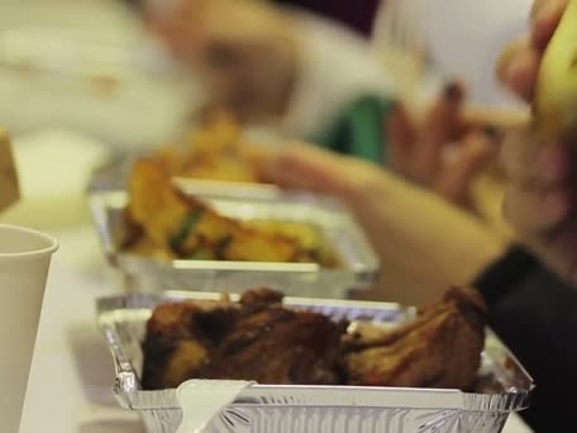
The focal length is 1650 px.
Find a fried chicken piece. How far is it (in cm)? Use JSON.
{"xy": [241, 342], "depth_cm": 71.4}
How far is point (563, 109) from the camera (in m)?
0.722
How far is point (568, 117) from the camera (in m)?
0.729
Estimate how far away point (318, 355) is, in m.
0.726
